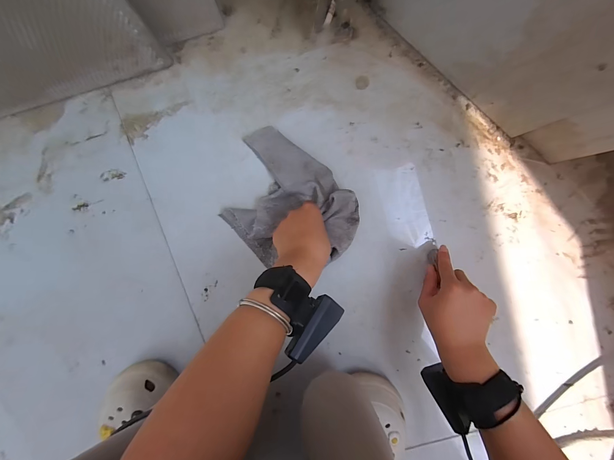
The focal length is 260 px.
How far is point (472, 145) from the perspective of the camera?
1.197 ft

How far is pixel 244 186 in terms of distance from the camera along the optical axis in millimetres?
376

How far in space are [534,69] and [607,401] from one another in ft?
1.661

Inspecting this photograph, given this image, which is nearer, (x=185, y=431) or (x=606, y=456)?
(x=185, y=431)

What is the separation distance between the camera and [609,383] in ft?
1.326

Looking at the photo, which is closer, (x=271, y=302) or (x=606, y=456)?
(x=271, y=302)

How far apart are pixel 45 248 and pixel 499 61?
2.073ft

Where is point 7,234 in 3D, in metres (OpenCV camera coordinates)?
(-0.424, 0.006, 0.373)

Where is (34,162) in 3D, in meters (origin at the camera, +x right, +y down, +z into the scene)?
(-0.374, -0.093, 0.362)

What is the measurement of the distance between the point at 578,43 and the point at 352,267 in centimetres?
32.1

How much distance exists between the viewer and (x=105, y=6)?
261mm

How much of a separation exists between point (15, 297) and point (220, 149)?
14.87 inches

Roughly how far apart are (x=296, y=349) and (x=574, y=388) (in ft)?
1.573

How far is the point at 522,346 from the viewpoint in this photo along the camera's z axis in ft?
1.305

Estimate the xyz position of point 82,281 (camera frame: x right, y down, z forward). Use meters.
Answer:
(-0.330, 0.076, 0.388)

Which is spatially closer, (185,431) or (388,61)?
(185,431)

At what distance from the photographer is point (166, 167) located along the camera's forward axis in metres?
0.369

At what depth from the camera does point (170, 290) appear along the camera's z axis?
396mm

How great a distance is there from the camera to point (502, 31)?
0.872ft

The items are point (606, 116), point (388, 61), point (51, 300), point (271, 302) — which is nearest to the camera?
point (271, 302)

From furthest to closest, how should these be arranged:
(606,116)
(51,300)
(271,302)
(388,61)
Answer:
(51,300) > (388,61) > (606,116) > (271,302)

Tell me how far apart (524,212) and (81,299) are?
0.659 metres

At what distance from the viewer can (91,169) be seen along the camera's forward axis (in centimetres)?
36.4
